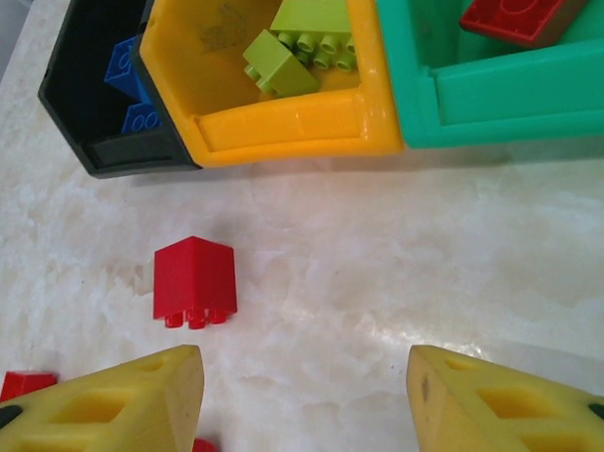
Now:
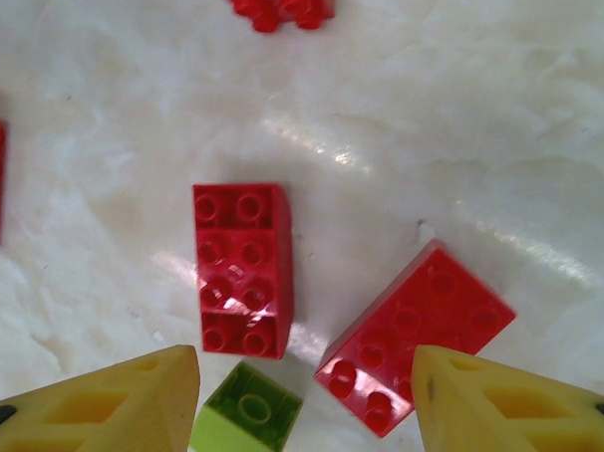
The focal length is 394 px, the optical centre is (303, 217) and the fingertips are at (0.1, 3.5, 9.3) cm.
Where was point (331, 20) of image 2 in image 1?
[235, 314]
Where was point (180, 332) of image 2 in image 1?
out of view
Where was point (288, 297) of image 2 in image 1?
out of view
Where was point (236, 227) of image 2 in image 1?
out of view
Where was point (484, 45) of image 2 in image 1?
[318, 316]
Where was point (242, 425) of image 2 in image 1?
out of view
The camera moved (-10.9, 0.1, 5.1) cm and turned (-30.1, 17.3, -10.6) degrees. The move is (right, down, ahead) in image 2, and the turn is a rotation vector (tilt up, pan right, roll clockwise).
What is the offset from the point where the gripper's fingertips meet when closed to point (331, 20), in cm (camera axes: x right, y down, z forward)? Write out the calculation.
Match in image 1: (235, 314)
Lens distortion: small
Corrected for the turn = (235, 314) rotated by (30.1, -17.3, 10.6) degrees = (98, 71)
Parallax in x = 98 − 331 = -233 px
Pixels from centre = 98 − 303 = -205 px
Depth = (focal length × move right − pixels from centre × move ahead) / parallax = (394 × (-10.9) − (-205) × 5.1) / (-233) = (-4294.6 − (-1045.5)) / (-233) = -3249.1 / (-233) = 13.9 cm
Right of the camera = (x − centre x) × depth / focal length = (331 − 303) × 13.9 / 394 = 1.0 cm
Down from the camera = (y − centre y) × depth / focal length = (20 − 217) × 13.9 / 394 = -7.0 cm
From the fingertips = (right, down, depth) − fingertips = (1.0, -7.0, 13.9) − (0.1, 3.5, 9.3) = (0.9, -10.5, 4.6) cm
Would closing now pinch that exact spot? no
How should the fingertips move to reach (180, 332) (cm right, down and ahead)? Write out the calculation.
Match in image 1: out of view, so can't triangulate
Depth ≈ 17.1 cm
Right of the camera = (x − centre x) × depth / focal length = (180 − 303) × 17.1 / 394 = -5.3 cm
Down from the camera = (y − centre y) × depth / focal length = (332 − 217) × 17.1 / 394 = 5.0 cm
From the fingertips = (right, down, depth) − fingertips = (-5.3, 5.0, 17.1) − (0.1, 3.5, 9.3) = (-5.4, 1.5, 7.8) cm
Would closing now pinch that exact spot? no
